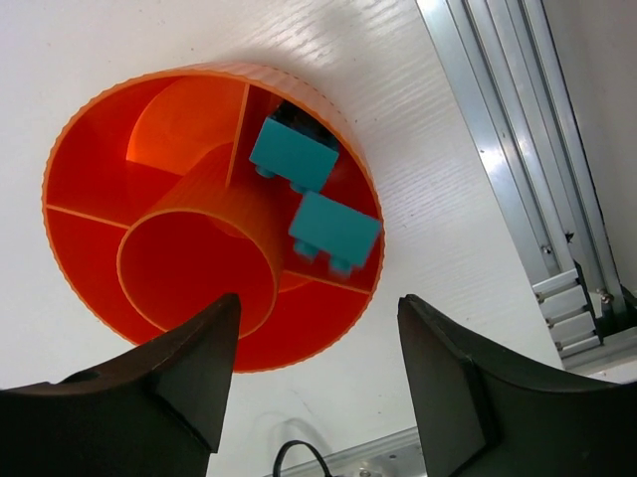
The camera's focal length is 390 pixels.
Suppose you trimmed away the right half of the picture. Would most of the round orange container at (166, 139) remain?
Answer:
yes
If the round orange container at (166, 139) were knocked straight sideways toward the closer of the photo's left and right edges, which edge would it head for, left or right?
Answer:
left
